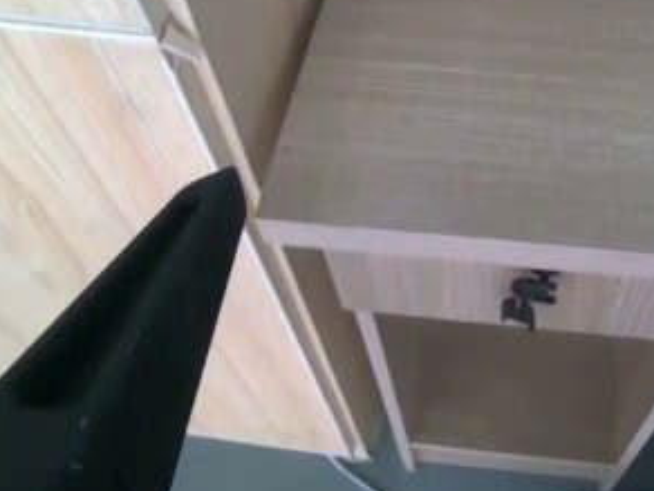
sensor-to-spot at (x=368, y=386) distance (inches): 36.9
sensor-to-spot at (x=520, y=458) distance (inches): 36.4
sensor-to-spot at (x=148, y=317) distance (inches): 3.9
sensor-to-spot at (x=464, y=341) distance (inches): 39.1
sensor-to-spot at (x=54, y=57) distance (inches): 16.0
sensor-to-spot at (x=97, y=406) distance (inches): 3.4
the spot at (x=83, y=234) depth estimate (inches): 22.8
range the spot at (x=83, y=234) to the spot at (x=148, y=317) (inches): 19.8
